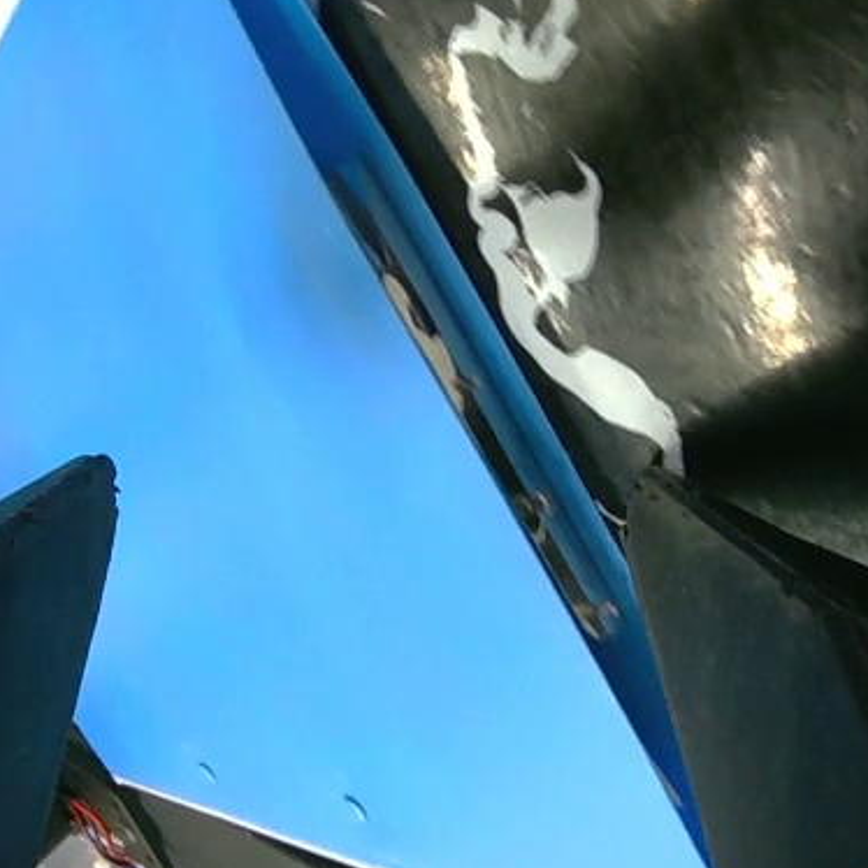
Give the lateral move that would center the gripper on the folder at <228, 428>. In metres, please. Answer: It's 0.032m to the left.
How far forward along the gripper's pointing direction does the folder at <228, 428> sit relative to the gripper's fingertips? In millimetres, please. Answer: 44mm along the approach axis.
